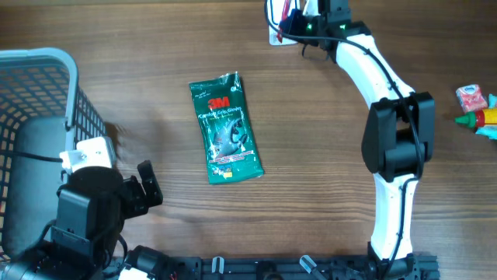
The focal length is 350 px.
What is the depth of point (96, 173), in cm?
41.4
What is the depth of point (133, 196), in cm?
51.8
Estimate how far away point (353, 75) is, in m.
0.640
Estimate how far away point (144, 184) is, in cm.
53.5
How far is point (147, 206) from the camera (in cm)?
53.3
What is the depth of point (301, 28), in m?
0.804
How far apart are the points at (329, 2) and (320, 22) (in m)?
0.065
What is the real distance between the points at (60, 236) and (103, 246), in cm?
4.9
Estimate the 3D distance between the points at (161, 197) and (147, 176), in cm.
4.0
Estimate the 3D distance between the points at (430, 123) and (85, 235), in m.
0.497
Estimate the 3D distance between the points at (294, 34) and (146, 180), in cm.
48.9
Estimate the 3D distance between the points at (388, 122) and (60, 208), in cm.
44.9
